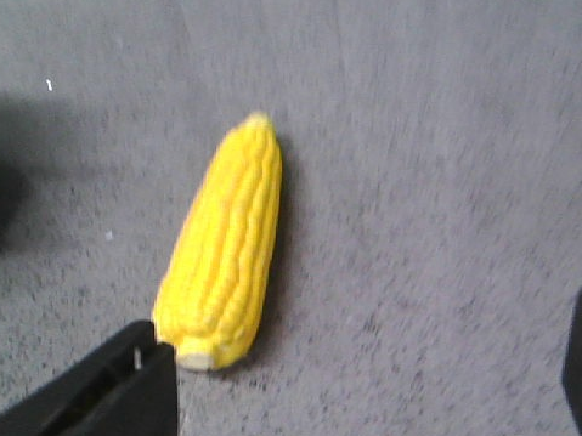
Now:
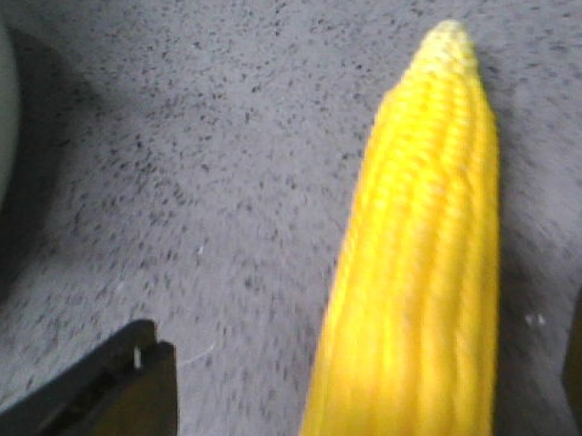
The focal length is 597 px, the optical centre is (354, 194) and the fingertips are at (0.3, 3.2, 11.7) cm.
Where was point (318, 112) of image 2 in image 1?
[188, 169]
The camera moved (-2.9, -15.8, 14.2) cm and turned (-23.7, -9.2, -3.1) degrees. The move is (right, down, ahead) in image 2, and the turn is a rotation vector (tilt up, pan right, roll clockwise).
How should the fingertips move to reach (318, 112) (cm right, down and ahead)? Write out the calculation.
In image 1: (188, 169)
Lens distortion: small
Corrected for the turn = (188, 169) rotated by (23.7, 9.2, 3.1) degrees = (285, -101)
Disparity in y = -101 - 112 = -213 px
Pixels from centre = -101 - 194 = -295 px
Depth = (focal length · move down - pixels from centre · move ahead) / disparity = (597 · (-15.8) - (-295) · 14.2) / (-213) = (-9432.6 - (-4189)) / (-213) = -5243.6 / (-213) = 24.6 cm
Right of the camera = (x - centre x) · depth / focal length = (318 - 354) · 24.6 / 597 = -1.5 cm
Down from the camera = (y - centre y) · depth / focal length = (112 - 194) · 24.6 / 597 = -3.4 cm
Offset = (right, down, depth) - fingertips = (-1.5, -3.4, 24.6) - (0.3, 3.2, 11.7) = (-1.8, -6.6, 12.9) cm
If I closed now, would that point be between the fingertips? no
